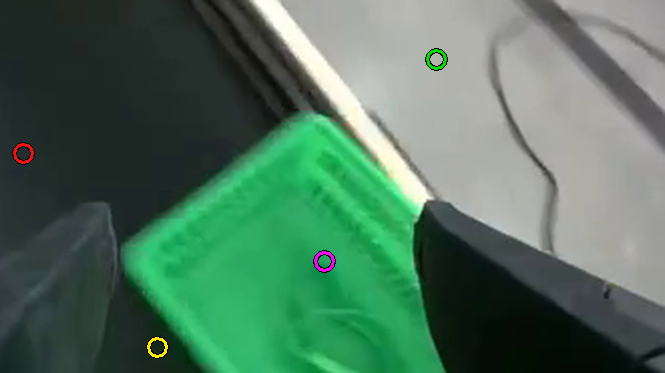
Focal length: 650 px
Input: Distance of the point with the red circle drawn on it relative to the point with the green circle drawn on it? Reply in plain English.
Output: About 46.3 inches apart.
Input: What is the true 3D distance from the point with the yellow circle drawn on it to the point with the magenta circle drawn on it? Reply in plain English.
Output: They're about 3.7 inches apart.
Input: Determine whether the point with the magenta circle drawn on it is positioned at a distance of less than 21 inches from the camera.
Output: yes
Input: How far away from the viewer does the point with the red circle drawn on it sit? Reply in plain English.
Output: Roughly 13.7 inches.
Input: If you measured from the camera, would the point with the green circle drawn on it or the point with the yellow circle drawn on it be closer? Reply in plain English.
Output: The point with the yellow circle drawn on it is the nearer one.
